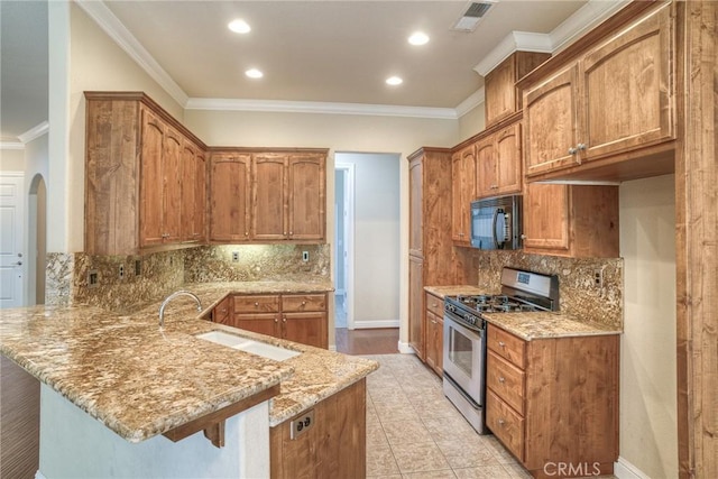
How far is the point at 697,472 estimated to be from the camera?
4.13ft

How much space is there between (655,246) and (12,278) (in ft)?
28.0

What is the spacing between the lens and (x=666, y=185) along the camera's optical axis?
6.62ft

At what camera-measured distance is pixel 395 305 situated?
6023mm

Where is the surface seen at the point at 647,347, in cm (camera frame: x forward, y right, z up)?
(213, 169, -63)

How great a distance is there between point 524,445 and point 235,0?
3.45m

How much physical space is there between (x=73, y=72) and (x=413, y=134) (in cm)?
348

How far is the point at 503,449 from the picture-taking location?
2.63 metres

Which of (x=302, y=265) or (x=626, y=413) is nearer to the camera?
(x=626, y=413)

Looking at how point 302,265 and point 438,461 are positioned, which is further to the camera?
point 302,265

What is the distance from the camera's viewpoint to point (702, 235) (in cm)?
127

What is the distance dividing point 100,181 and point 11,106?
368 cm

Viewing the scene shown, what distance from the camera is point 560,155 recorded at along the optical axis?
6.48ft

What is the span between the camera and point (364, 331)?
19.1 ft

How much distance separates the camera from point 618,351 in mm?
2309

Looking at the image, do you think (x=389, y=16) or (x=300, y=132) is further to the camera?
(x=300, y=132)

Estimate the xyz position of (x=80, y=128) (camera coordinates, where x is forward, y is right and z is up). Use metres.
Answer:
(2.37, -1.81, 0.72)

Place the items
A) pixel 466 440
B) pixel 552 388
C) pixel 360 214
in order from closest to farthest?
pixel 552 388, pixel 466 440, pixel 360 214

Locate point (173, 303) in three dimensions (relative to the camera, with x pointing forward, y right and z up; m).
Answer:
(2.98, -1.52, -0.52)

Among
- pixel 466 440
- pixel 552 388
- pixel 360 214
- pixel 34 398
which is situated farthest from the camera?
pixel 360 214

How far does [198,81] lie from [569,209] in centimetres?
364

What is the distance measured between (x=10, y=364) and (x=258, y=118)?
13.2 ft

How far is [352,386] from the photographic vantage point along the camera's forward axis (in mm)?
1577
